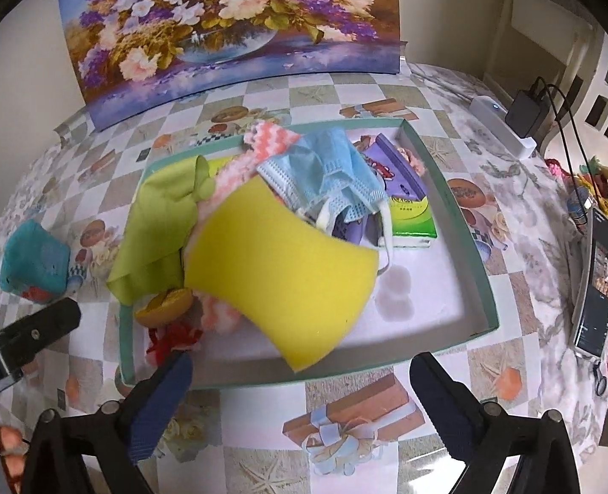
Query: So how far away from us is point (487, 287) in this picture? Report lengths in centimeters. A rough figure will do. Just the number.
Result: 16
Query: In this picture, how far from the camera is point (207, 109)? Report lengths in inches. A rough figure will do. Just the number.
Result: 13
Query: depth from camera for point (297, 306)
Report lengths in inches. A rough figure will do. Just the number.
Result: 5
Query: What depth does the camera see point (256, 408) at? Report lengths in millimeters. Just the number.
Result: 162
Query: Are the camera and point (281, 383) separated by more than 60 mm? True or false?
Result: true
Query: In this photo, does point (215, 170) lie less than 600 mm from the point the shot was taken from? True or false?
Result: true
